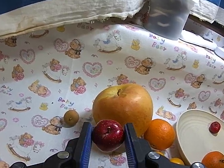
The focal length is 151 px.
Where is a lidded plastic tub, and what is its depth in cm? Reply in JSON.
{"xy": [171, 7], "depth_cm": 22.2}
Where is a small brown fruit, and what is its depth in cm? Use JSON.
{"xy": [71, 116], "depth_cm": 22.1}
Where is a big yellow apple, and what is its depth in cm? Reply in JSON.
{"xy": [123, 107], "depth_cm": 17.7}
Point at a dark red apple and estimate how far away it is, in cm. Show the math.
Location: (108, 140)
Edge pixels: (97, 122), (118, 147)
Size in pixels = √((118 − 97)² + (147 − 122)²) = 33 px
Physical size ≈ 2.5 cm
Depth = focal length × physical size / size in pixels = 151 × 2.5 / 33 = 11.4 cm
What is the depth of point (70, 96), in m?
0.281
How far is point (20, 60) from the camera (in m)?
0.265
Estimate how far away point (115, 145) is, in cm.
10.8
